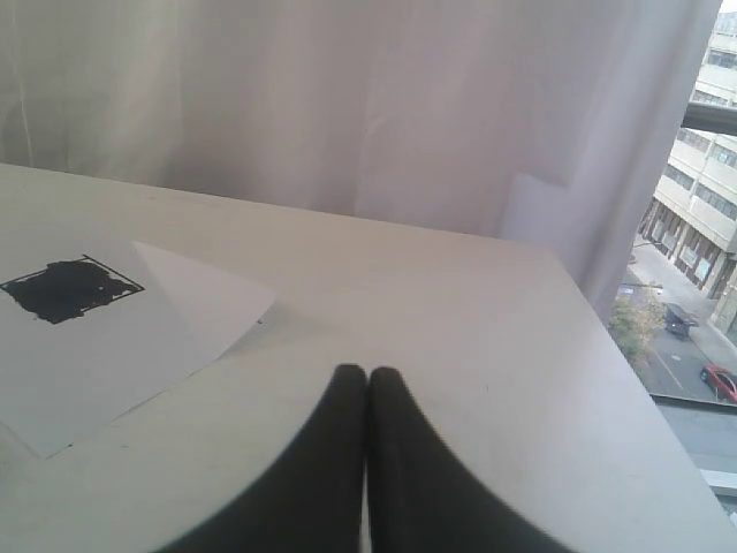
If I'm looking through this camera, how far away is the spot at (180, 324)? Roughly is fine. I'd estimate 48 centimeters.
How far back from the lens is the spot at (599, 497)? Roughly is fine. I'd say 36 centimeters.
Measure the spot at (227, 116) to the spot at (601, 294), straight line. Roughly is fine. About 57 centimeters, straight-line.
Which of the spot at (692, 388) or the spot at (66, 342) is the shorter distance from the camera? It looks like the spot at (66, 342) is nearer.
Estimate depth: the spot at (68, 293). Roughly is fine. It's roughly 50 centimeters from the lens.
